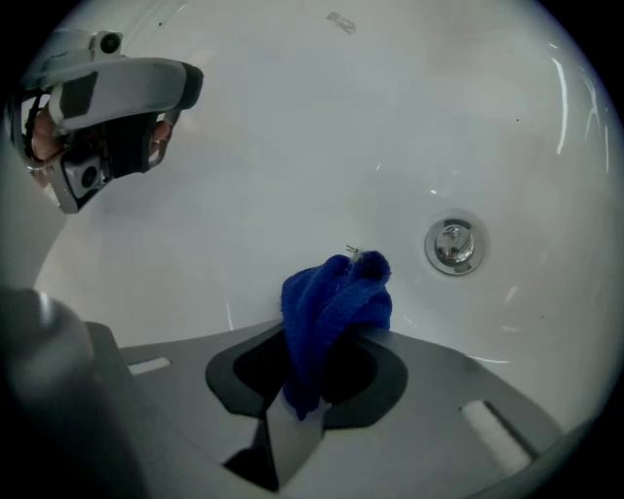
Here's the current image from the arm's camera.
Q: Which is closest to the camera between point (444, 269) and point (296, 335)? Tell me briefly.
A: Point (296, 335), I think.
Q: Which is closest to the camera between point (396, 339) and point (444, 203)? Tell me briefly.
A: Point (396, 339), I think.
Q: Estimate the camera's range to point (295, 361). (in cm) Tell me briefly.
A: 7.4 cm.
Q: How far away from the viewer does point (401, 344) sit? (in cm) Answer in a sentence.
A: Its depth is about 5.8 cm.
Q: Straight-line distance, point (444, 269) to point (444, 203)? (in cm) Tell me briefly.
A: About 8.2 cm apart.
